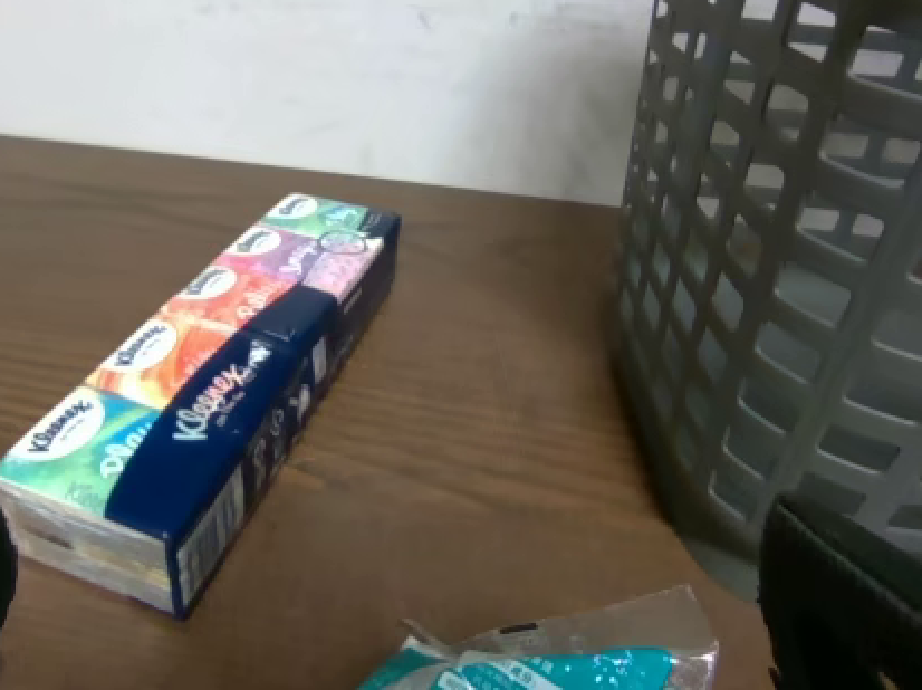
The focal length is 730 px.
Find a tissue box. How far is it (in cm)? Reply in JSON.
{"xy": [135, 476], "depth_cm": 25.2}
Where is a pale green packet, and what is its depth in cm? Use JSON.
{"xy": [635, 646], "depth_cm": 18.1}
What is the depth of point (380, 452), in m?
0.345
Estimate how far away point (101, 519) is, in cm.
24.0
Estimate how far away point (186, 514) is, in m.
0.243
